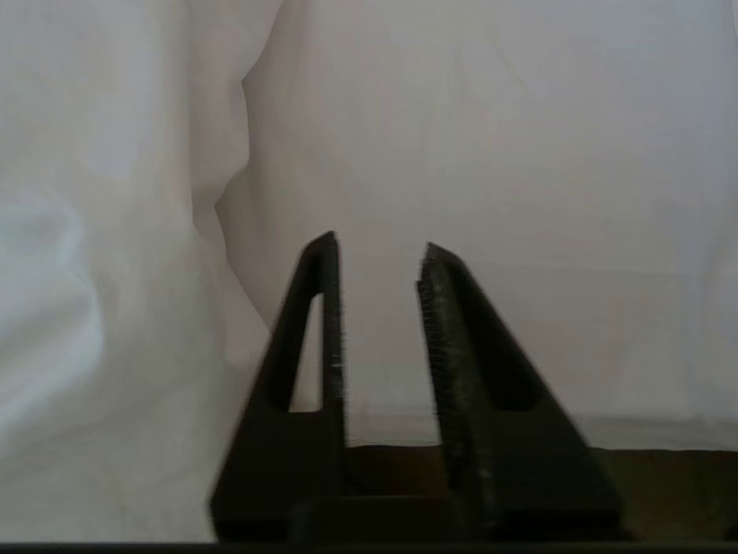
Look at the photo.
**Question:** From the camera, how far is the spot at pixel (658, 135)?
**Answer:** 18.6 cm

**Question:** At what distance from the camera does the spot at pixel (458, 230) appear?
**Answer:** 20.0 cm

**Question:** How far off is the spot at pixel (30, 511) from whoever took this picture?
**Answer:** 18.1 cm

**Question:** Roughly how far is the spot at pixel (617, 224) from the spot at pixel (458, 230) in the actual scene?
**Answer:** 5.7 cm

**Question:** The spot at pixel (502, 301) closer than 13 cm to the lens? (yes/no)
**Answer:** No

